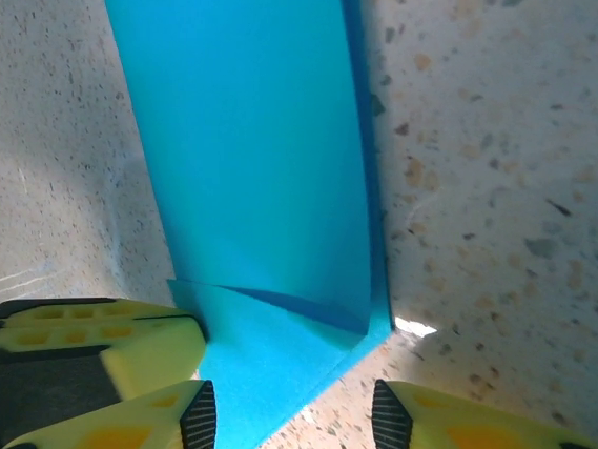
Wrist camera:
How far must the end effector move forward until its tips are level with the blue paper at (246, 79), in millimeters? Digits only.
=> 43
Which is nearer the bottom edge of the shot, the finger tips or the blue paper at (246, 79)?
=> the finger tips
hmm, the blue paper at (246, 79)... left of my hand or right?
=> left
